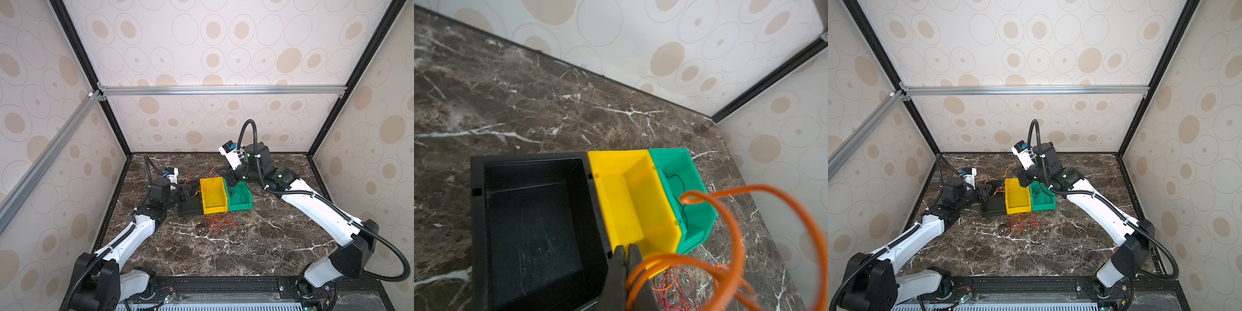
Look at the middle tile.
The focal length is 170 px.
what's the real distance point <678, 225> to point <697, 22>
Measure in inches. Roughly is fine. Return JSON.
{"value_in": 18}
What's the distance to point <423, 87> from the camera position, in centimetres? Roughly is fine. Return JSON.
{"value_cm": 24}
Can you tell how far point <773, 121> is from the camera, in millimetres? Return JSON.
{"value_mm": 646}
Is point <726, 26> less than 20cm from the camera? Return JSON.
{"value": false}
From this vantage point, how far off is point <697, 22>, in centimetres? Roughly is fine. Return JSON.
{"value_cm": 44}
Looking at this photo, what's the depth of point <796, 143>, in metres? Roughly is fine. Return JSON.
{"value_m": 0.59}
